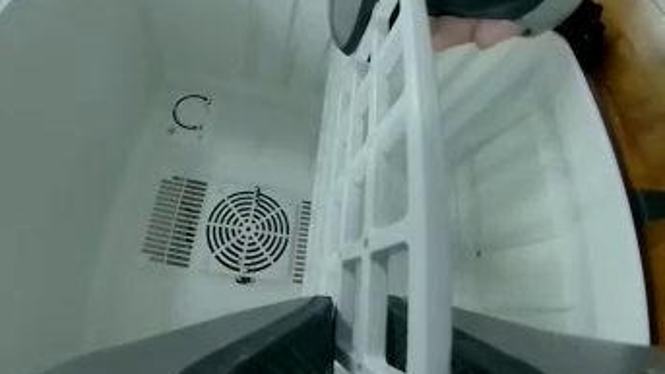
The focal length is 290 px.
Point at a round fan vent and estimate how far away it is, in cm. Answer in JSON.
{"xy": [249, 227], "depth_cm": 28.8}
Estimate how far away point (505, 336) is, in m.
0.072
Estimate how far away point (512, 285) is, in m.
0.266
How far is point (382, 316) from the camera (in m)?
0.094
